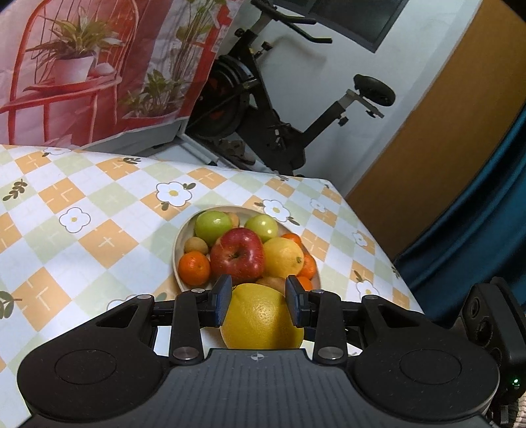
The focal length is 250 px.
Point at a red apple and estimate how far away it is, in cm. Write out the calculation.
Position in the image: (238, 255)
Endpoints: (210, 258), (263, 252)
Apparent size = √((263 - 210)² + (258 - 252)²) = 53 px
Actual size ≈ 5.7 cm
Distance = focal length × actual size / apparent size = 250 × 5.7 / 53 = 26.9 cm
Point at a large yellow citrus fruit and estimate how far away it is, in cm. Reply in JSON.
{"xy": [261, 321], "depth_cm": 14.2}
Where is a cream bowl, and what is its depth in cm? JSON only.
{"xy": [178, 254], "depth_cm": 26.0}
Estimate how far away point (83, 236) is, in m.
0.238
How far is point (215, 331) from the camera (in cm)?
23.9
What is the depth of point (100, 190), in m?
0.293
